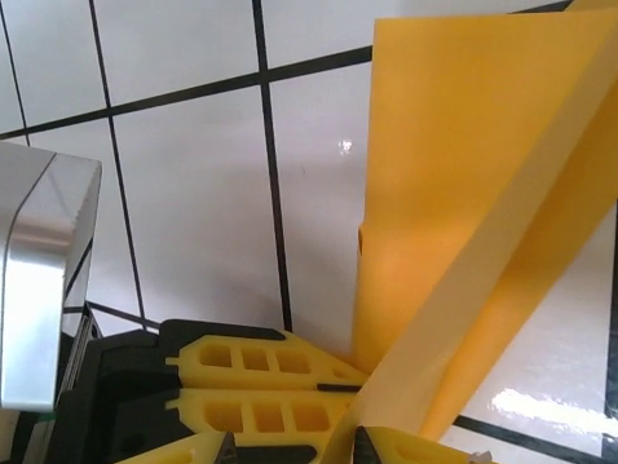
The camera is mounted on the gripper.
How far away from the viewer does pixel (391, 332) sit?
Approximately 14.7 centimeters
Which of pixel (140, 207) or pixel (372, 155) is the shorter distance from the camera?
Pixel (372, 155)
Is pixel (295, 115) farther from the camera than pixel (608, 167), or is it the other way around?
Pixel (295, 115)
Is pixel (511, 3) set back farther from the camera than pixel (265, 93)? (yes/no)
No
